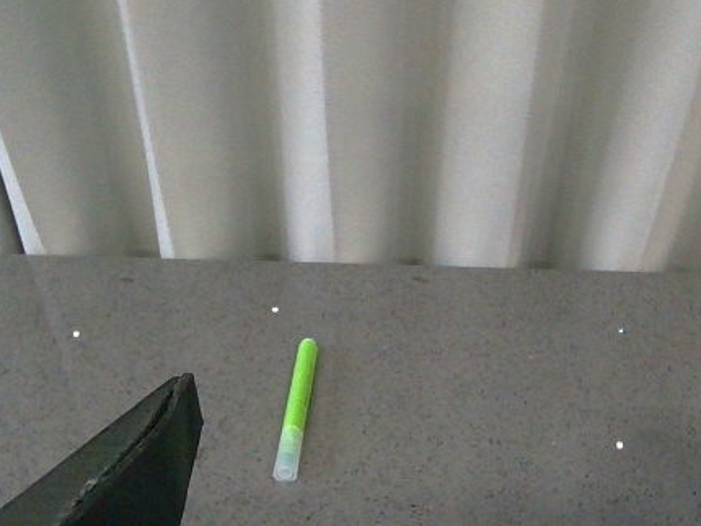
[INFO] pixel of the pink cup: Pink cup not found.
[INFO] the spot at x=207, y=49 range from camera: 570 mm.
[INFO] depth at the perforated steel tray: No perforated steel tray in view.
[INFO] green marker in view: Y.
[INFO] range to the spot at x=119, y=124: 632 mm.
